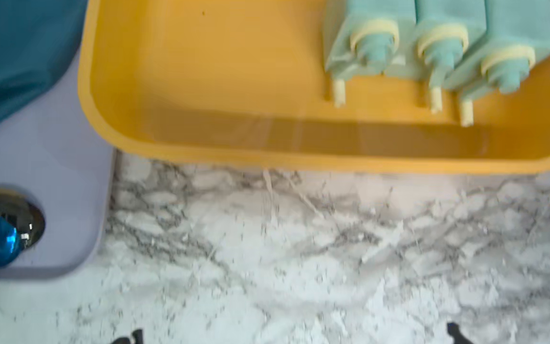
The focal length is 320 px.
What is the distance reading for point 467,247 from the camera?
0.26m

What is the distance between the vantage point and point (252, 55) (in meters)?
0.29

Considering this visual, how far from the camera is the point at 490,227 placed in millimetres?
269

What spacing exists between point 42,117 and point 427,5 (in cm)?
30.6

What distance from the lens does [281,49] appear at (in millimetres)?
293

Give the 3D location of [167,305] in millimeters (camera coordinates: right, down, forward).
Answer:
(-79, 93, 241)

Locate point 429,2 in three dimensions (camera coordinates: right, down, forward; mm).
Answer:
(110, -112, 222)

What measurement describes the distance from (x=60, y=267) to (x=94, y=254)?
0.03 meters

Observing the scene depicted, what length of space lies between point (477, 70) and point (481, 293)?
0.17m

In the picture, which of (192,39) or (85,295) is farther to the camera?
(192,39)

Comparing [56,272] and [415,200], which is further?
[415,200]

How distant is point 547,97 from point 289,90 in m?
0.20

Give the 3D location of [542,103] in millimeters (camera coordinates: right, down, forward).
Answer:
(209, -50, 243)

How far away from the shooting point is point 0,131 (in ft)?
0.86

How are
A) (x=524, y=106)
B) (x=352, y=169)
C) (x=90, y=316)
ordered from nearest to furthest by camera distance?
(x=352, y=169) → (x=90, y=316) → (x=524, y=106)

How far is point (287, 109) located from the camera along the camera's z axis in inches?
11.04

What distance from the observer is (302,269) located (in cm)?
25.2

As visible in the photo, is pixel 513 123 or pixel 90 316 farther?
pixel 513 123

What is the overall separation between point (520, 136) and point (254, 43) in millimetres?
237

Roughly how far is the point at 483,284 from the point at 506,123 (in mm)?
131

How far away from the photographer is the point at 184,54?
0.29 m

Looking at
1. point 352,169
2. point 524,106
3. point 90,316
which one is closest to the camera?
point 352,169

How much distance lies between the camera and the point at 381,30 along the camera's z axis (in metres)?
0.22
